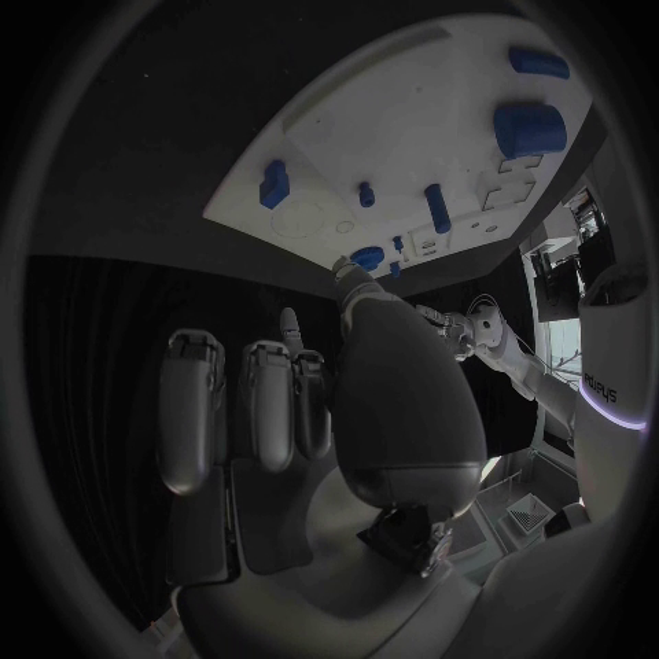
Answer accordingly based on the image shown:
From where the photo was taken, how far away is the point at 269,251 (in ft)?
0.85

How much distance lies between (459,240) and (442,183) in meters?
0.19

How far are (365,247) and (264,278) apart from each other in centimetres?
19.3

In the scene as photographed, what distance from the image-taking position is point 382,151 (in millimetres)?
107

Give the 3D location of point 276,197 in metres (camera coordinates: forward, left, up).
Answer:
(0.121, 0.036, 0.078)

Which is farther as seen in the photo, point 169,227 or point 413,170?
point 169,227

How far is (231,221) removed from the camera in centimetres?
16.9

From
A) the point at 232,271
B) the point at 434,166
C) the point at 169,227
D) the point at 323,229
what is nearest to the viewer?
the point at 434,166

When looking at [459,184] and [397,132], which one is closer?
[397,132]

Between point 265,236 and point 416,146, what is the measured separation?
0.18 m

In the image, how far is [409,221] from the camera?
223 millimetres

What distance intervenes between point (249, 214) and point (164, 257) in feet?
0.47

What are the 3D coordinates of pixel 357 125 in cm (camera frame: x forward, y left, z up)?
(8.8, -2.1, 10.2)

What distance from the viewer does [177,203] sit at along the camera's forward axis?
0.418 feet

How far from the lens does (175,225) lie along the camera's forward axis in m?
0.15

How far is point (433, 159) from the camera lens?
11.1 cm

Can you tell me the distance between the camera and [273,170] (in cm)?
11.6

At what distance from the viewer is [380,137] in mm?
96

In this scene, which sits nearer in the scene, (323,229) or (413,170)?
(413,170)

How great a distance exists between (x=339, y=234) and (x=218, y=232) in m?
0.15

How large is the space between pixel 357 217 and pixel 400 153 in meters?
0.08

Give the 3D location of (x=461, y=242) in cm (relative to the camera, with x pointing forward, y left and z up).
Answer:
(27.7, -25.8, 13.0)

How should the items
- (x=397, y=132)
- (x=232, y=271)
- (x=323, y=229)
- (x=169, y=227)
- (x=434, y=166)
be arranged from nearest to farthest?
(x=397, y=132) < (x=434, y=166) < (x=169, y=227) < (x=323, y=229) < (x=232, y=271)
